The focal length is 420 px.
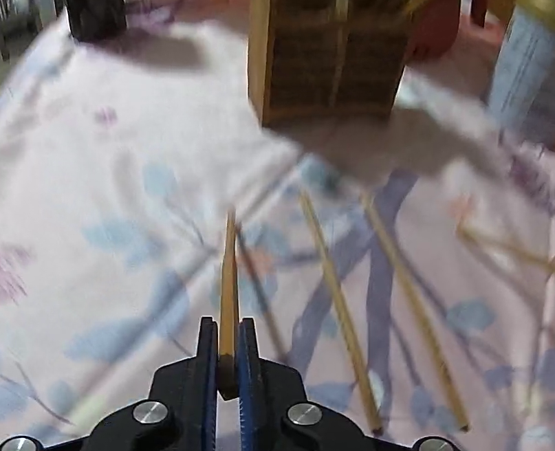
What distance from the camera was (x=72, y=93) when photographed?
0.41m

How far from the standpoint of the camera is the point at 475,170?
0.40 m

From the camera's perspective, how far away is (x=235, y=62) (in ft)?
1.58

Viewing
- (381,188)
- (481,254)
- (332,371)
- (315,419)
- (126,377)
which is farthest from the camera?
(381,188)

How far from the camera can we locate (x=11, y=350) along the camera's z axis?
0.22 meters

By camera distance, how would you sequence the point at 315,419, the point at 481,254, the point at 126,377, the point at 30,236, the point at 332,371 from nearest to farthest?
1. the point at 315,419
2. the point at 126,377
3. the point at 332,371
4. the point at 30,236
5. the point at 481,254

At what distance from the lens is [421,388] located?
0.25m

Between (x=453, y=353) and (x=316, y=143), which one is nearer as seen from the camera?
(x=453, y=353)

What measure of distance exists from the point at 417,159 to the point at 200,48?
0.30 metres

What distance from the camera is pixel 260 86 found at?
38.0 centimetres

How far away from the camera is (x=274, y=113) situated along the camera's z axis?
390 millimetres

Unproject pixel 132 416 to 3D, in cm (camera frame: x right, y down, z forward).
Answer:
(-2.8, 3.8, 7.3)

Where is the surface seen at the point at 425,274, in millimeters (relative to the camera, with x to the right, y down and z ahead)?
(114, 37, 310)

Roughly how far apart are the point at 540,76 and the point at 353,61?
24.6 cm

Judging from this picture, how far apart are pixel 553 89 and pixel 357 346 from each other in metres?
0.40

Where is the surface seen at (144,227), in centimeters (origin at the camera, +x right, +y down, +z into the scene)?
(-9.8, 0.2, 30.3)

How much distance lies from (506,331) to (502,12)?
88.5 centimetres

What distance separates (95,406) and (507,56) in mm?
552

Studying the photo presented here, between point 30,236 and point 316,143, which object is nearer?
point 30,236

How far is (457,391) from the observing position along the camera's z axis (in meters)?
0.25

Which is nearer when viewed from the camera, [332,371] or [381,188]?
[332,371]

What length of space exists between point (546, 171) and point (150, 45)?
0.52 m

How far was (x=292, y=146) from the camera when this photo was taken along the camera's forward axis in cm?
38.7
